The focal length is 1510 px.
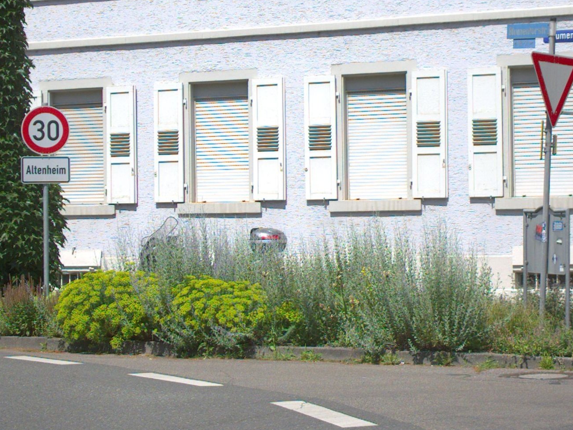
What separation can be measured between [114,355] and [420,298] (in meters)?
3.87

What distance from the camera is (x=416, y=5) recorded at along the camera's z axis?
22559 mm

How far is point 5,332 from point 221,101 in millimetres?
7043

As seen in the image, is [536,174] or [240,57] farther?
[240,57]

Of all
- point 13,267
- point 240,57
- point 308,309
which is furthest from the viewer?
point 240,57

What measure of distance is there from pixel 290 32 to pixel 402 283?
28.7 ft

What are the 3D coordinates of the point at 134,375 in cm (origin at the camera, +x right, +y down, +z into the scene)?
(-142, 148, 1407)

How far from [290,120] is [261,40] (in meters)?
1.33

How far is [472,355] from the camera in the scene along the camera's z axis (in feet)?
48.8

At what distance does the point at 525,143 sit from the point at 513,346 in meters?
7.70

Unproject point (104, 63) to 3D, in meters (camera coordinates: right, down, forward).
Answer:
(-2.96, -2.44, 24.57)

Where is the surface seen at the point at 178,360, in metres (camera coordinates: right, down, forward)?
(-1.16, 1.55, 16.29)

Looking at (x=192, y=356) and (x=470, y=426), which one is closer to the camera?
(x=470, y=426)

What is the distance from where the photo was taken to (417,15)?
22.6 meters

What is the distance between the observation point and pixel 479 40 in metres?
22.2

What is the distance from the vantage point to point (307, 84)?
76.1 feet

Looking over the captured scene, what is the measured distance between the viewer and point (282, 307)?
52.1ft

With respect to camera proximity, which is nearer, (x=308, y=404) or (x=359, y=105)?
(x=308, y=404)

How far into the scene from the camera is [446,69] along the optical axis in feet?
73.5

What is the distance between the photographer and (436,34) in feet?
73.6

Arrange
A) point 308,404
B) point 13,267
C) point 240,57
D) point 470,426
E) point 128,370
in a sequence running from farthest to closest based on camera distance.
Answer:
point 240,57 > point 13,267 > point 128,370 > point 308,404 > point 470,426

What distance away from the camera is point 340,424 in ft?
33.8

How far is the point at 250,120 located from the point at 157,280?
23.1 feet
